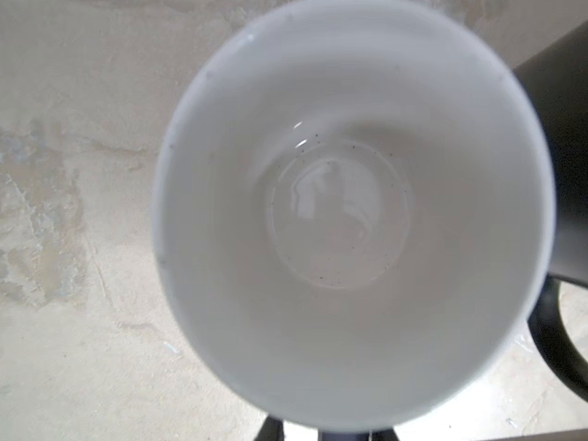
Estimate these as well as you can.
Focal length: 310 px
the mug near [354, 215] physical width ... 8 cm.
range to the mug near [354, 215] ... 14 cm.
